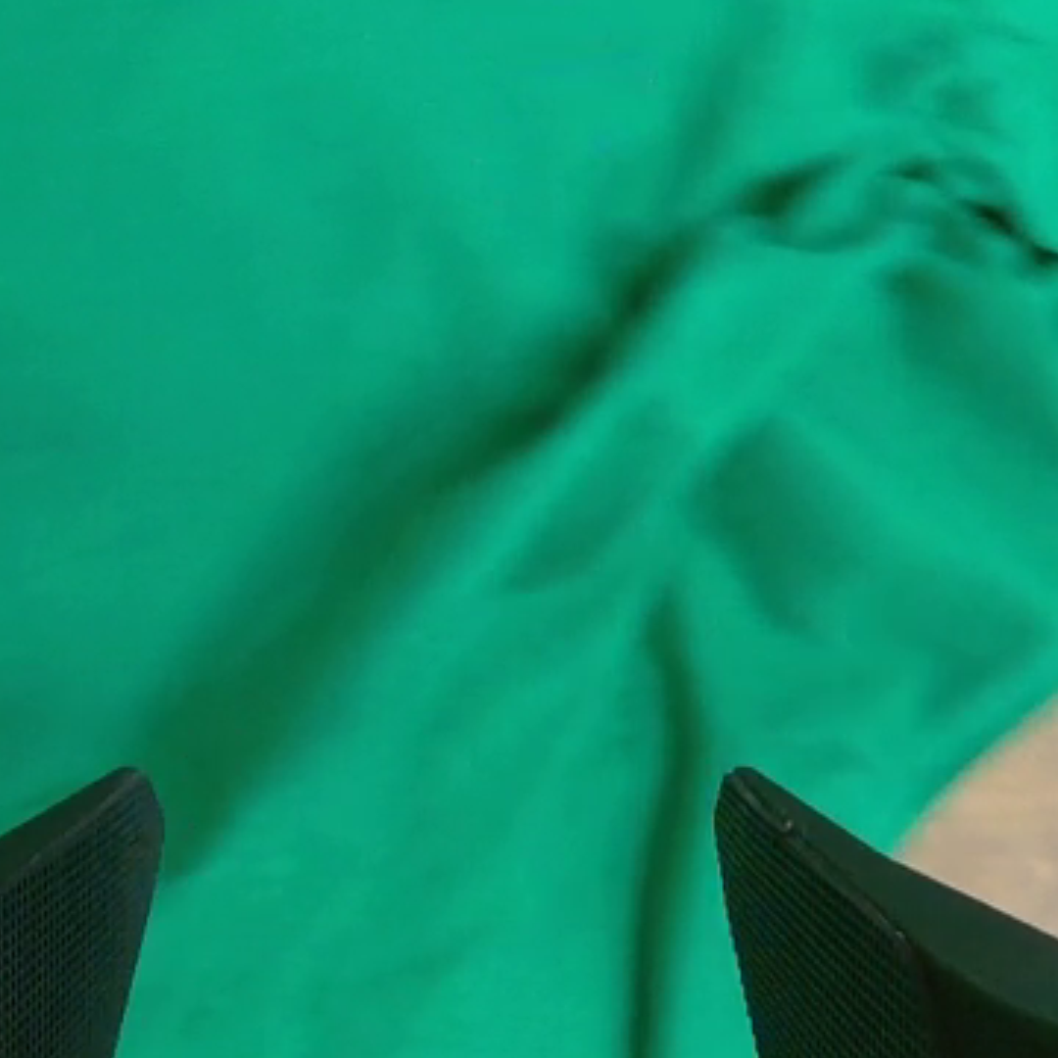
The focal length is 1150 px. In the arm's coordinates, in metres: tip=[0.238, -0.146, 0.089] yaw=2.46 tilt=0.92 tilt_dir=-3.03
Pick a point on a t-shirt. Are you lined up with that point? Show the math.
T-shirt: at (433, 398)
Going straight down, the gripper lands at: (136, 654)
Gap right in the image ≈ 0.070 m
Gap up in the image ≈ 0.042 m
Image right, in the arm's axes = (cos(yaw), sin(yaw)) = (cos(2.46), sin(2.46)) = (-0.777, 0.630)
Image up, in the arm's axes = (-sin(yaw), cos(yaw)) = (-0.630, -0.777)
Move = gap right × image right + gap up × image up = 0.070 × (-0.777, 0.630) + 0.042 × (-0.630, -0.777) = (-0.081, 0.011) m
Target = tip + move = (0.238, -0.146) + (-0.081, 0.011) = (0.157, -0.135) m
Distance to move = √((-0.081)² + 0.011²) = 0.082 m
Lined up (within 0.02 m)? 0.082 ≥ 0.02, so no
